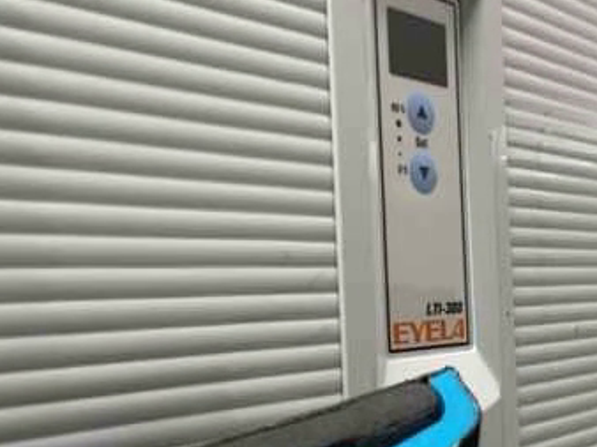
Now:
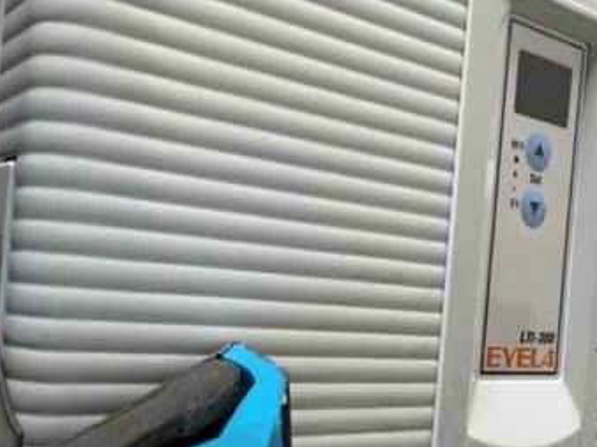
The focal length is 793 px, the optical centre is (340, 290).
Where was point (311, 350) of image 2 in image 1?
[197, 348]
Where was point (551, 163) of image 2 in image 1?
[436, 125]
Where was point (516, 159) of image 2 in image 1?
[398, 123]
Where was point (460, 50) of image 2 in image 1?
[322, 9]
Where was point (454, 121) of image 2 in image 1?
[326, 85]
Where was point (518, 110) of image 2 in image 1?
[393, 70]
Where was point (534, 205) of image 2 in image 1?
[423, 170]
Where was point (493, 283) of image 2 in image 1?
[391, 256]
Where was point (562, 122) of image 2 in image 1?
[442, 81]
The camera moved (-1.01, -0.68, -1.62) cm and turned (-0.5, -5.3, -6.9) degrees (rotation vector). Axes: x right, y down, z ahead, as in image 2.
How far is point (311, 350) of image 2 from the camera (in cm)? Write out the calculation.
In image 1: (197, 348)
Lens distortion: small
Corrected for the turn = (197, 348) rotated by (0.5, 5.3, 6.9) degrees = (266, 327)
Disparity in x = 266 - 311 = -45 px
Pixels from centre = 266 - 340 = -74 px
Depth = (focal length * move right - pixels from centre * move ahead) / disparity = (793 * (-1.01) - (-74) * (-1.62)) / (-45) = (-800.93 - 119.88) / (-45) = -920.81 / (-45) = 20.5 cm
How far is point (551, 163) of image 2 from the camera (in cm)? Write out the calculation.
In image 1: (436, 125)
Lens distortion: small
Corrected for the turn = (436, 125) rotated by (0.5, 5.3, 6.9) degrees = (532, 132)
Disparity in y = 132 - 163 = -31 px
Pixels from centre = 132 - 290 = -158 px
Depth = (focal length * move down - pixels from centre * move ahead) / disparity = (793 * (-0.68) - (-158) * (-1.62)) / (-31) = (-539.24 - 255.96) / (-31) = -795.2 / (-31) = 25.7 cm
